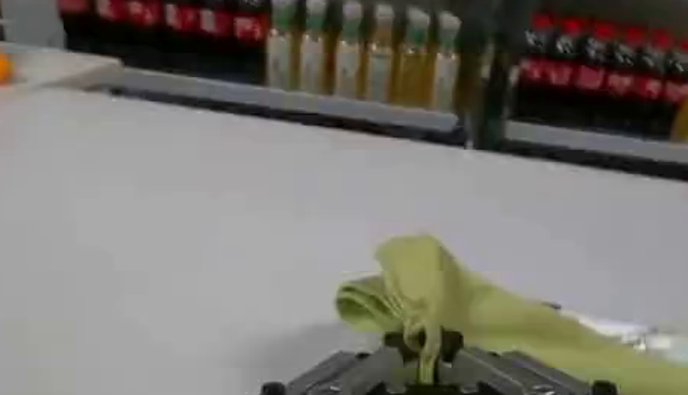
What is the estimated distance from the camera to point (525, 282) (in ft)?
1.117

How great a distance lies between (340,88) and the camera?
1.113 meters

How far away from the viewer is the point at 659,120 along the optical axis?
3.656ft

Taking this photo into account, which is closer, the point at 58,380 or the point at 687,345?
the point at 58,380

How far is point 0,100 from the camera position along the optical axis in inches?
22.82

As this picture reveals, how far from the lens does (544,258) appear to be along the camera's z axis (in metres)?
0.379

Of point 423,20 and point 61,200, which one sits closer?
point 61,200

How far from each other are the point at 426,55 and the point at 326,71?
8.71 inches

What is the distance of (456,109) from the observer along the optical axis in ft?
3.619

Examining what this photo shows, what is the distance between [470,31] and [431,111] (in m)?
0.191

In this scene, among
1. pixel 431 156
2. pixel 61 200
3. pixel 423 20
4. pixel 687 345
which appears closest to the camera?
pixel 687 345

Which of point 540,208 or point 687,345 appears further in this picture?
point 540,208

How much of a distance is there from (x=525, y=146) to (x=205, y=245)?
3.710ft

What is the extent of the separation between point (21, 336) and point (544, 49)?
1087 mm

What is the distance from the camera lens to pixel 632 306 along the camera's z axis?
12.80 inches

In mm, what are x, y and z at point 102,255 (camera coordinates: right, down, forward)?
(-145, 35, 316)

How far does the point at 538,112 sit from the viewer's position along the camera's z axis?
3.669 ft

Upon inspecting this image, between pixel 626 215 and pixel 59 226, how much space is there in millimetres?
494

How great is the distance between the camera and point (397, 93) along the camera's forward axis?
111.7 cm

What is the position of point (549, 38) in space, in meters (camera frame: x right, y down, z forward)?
(0.450, -0.348, 1.064)

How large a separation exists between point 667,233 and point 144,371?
0.464 m

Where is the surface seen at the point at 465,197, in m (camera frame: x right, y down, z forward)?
(0.120, 0.000, 0.480)

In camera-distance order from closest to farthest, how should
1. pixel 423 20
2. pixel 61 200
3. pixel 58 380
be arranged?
1. pixel 58 380
2. pixel 61 200
3. pixel 423 20
